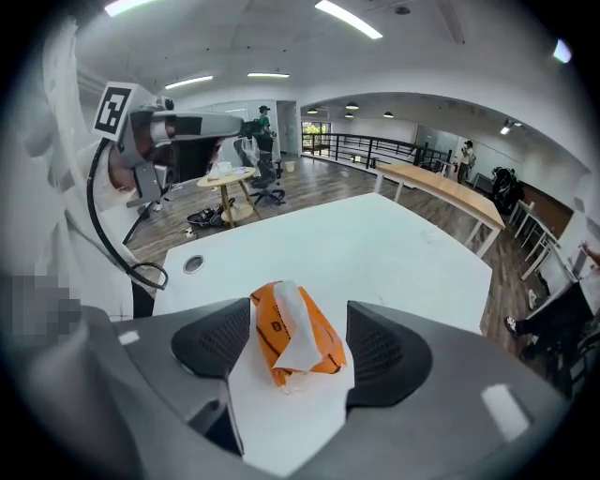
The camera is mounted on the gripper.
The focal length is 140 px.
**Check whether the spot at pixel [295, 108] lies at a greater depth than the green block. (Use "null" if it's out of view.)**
null

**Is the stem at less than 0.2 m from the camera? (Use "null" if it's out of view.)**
null

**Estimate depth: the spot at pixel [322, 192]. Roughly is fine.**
2.4 m

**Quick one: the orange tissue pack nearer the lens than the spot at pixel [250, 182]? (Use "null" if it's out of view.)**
yes

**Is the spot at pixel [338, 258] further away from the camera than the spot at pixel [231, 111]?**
no

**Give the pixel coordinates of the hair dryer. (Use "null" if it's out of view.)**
null

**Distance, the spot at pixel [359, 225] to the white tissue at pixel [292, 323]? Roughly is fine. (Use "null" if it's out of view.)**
0.4 m

